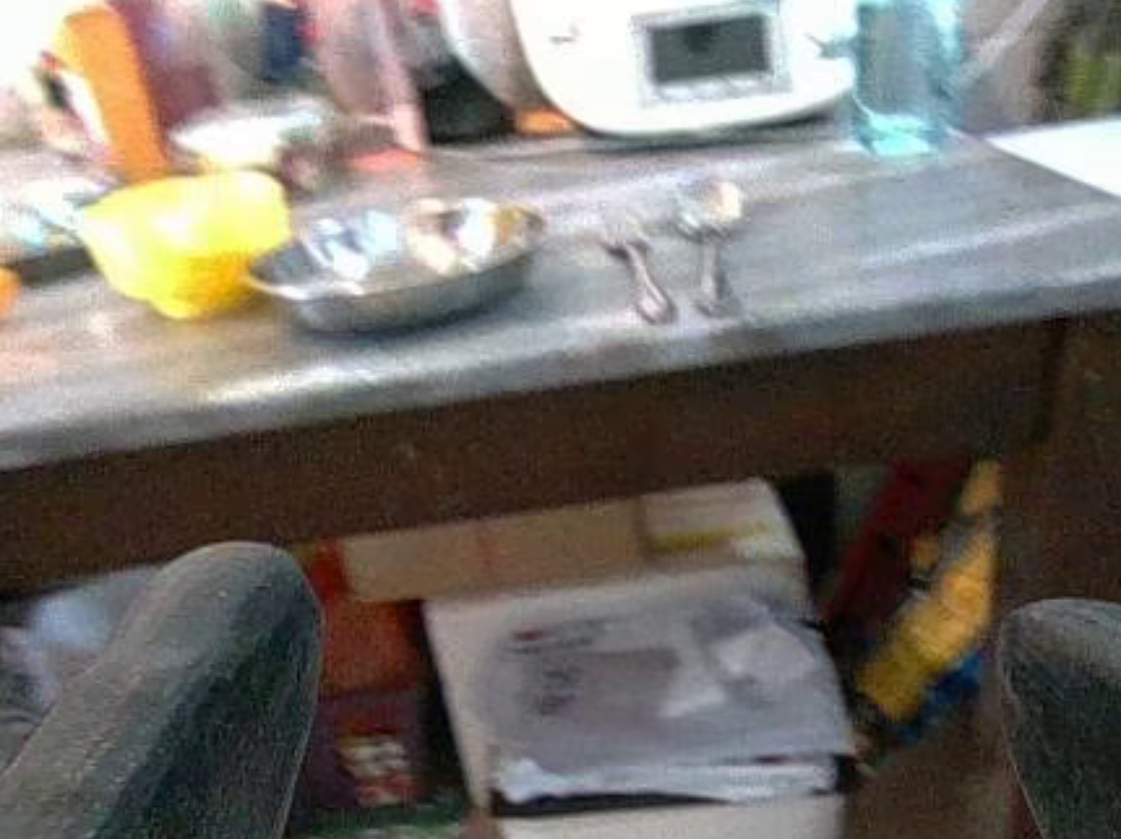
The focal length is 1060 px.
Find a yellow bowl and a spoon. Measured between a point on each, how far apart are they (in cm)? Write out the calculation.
Yellow bowl: pixel (175, 243), depth ≈ 53.3 cm
Spoon: pixel (707, 207), depth ≈ 57.4 cm
Gap across the image ≈ 27.6 cm
Depth gap = 57.4 − 53.3 = 4.1 cm
Total distance = √(gap across the image² + depth gap²) = √(27.6² + 4.1²) = 27.9 cm
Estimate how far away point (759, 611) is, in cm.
100.2
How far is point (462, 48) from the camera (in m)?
0.950
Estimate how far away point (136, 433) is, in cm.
46.5
